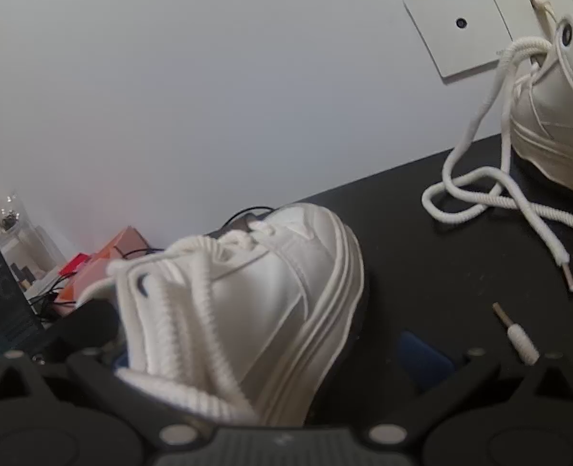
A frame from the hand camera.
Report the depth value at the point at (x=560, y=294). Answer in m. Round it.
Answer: 0.13 meters
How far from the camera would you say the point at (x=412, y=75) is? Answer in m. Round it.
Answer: 0.32 meters
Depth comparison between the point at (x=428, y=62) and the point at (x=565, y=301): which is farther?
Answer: The point at (x=428, y=62)
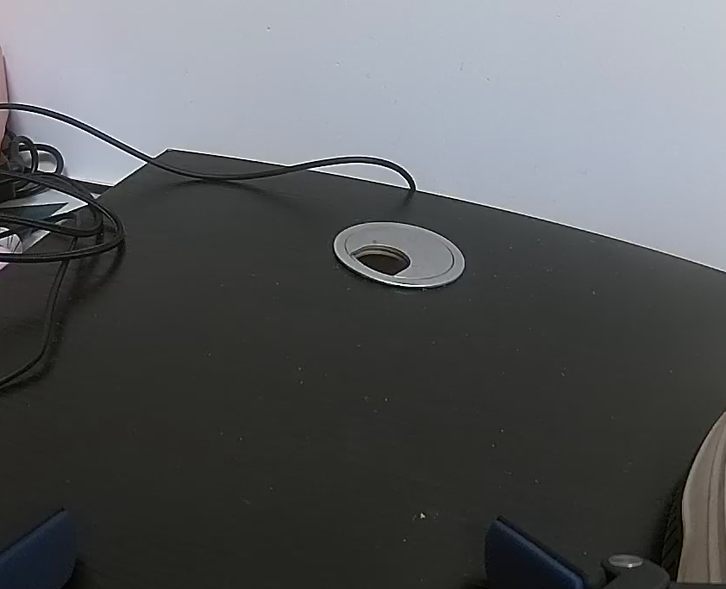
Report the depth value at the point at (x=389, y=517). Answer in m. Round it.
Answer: 0.16 meters
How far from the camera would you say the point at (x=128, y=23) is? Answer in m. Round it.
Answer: 0.37 meters
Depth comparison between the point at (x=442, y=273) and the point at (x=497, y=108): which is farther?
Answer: The point at (x=497, y=108)
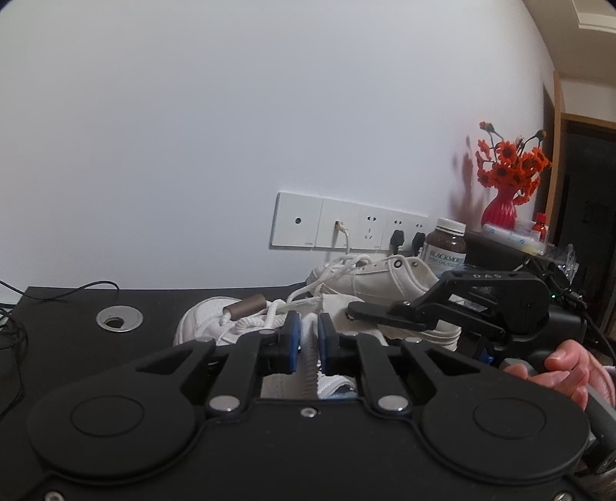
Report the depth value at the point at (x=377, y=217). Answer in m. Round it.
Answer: 0.63 meters
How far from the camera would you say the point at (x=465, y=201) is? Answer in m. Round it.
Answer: 0.84 meters
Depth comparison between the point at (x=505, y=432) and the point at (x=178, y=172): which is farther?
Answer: The point at (x=178, y=172)
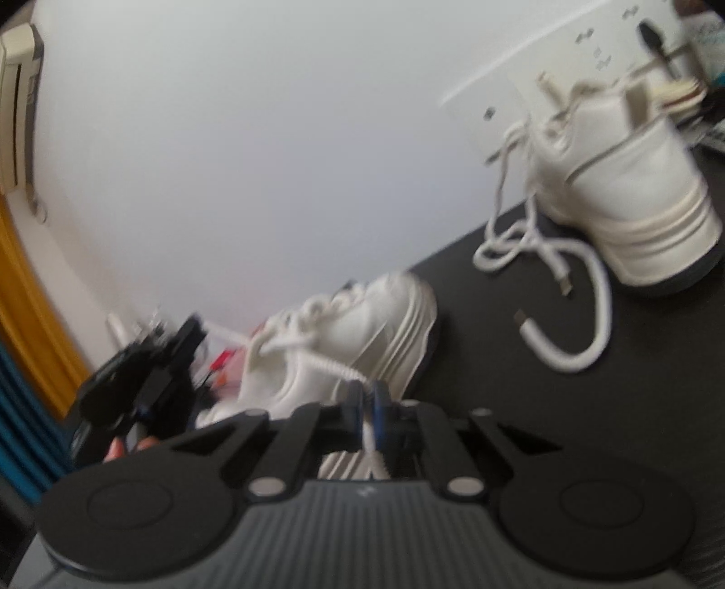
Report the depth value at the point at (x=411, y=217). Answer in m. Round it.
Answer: 0.46 meters
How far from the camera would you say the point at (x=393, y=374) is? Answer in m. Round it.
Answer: 0.24 meters
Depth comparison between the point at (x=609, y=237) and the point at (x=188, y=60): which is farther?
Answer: The point at (x=188, y=60)
